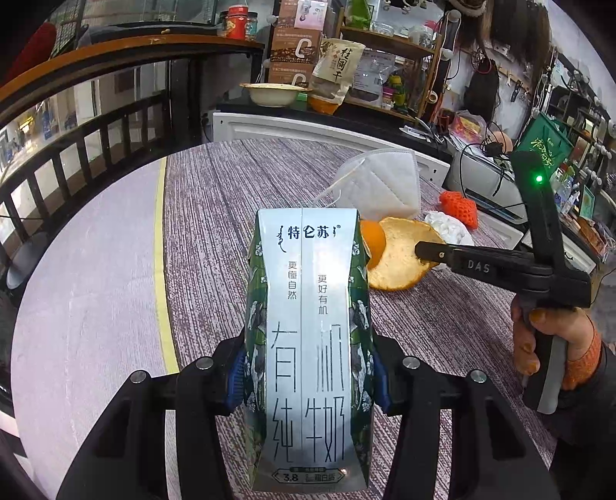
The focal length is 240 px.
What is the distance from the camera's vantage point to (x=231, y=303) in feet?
0.619

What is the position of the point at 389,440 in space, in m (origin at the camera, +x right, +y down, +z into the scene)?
(0.057, 0.131, 0.124)

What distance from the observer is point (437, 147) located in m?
0.596

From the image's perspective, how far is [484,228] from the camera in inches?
14.11

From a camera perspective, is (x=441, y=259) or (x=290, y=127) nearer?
(x=441, y=259)

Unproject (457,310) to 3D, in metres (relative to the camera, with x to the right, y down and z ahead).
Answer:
(0.162, 0.057, 0.217)

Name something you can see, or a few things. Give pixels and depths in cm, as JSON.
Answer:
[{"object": "tall silver-and-green milk carton", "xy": [308, 346], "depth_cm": 7.8}]

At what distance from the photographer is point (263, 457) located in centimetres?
6.1

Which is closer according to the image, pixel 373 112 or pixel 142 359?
pixel 142 359

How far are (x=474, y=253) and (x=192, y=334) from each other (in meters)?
0.219

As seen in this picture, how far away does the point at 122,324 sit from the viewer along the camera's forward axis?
151mm

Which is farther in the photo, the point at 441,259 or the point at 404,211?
the point at 404,211

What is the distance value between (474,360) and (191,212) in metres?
0.359

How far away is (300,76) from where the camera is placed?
28.15 inches

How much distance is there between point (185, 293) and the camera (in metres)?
0.187

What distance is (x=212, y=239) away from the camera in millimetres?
237

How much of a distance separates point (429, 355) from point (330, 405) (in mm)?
151

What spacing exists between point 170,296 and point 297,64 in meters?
0.927
